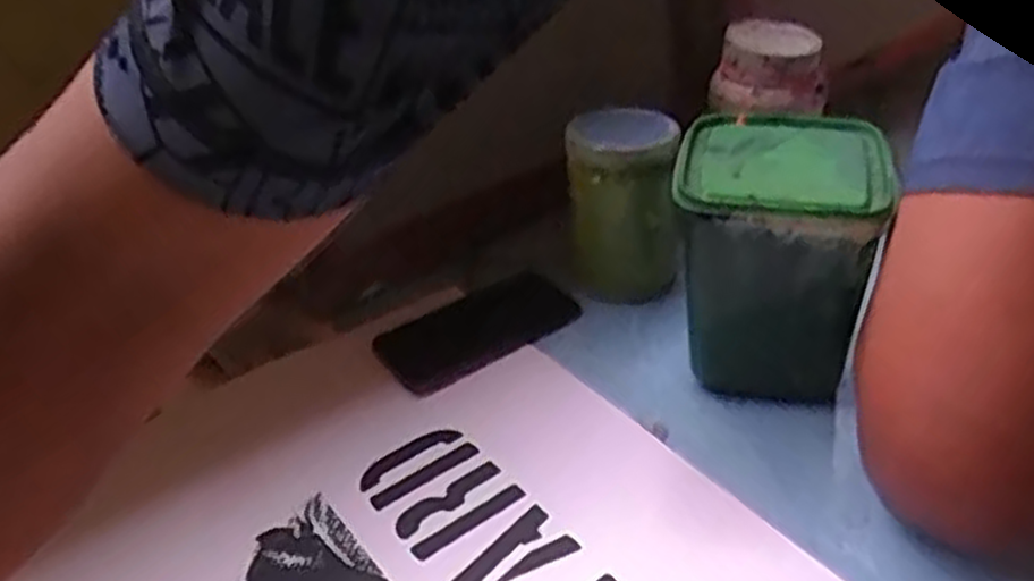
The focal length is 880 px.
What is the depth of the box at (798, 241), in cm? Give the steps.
Opposite edges: (785, 116), (785, 402)
Real size ≈ 19.8 cm
Apparent size = 402 - 116 = 286 px
Depth = focal length × real size / apparent size = 880 × 19.8 / 286 = 60.9 cm
